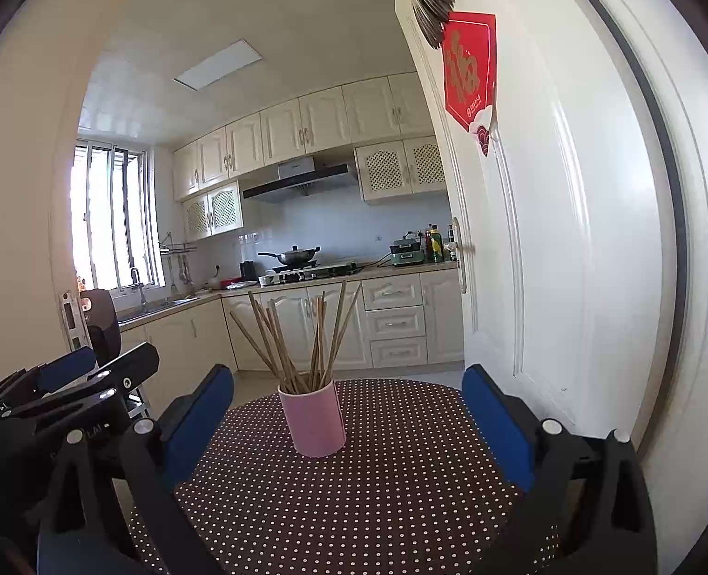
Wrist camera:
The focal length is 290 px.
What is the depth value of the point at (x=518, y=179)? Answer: 43.2 centimeters
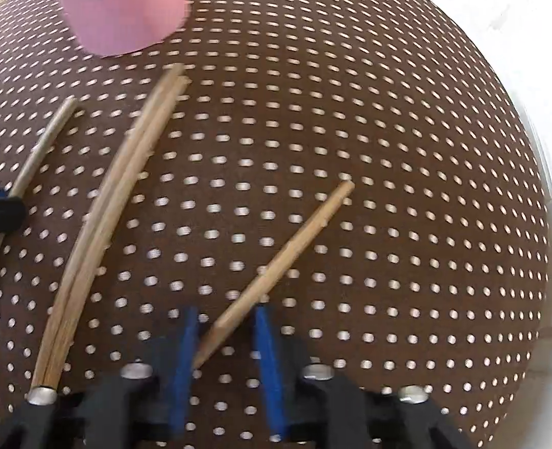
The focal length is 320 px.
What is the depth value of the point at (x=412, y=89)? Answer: 18.1 centimeters
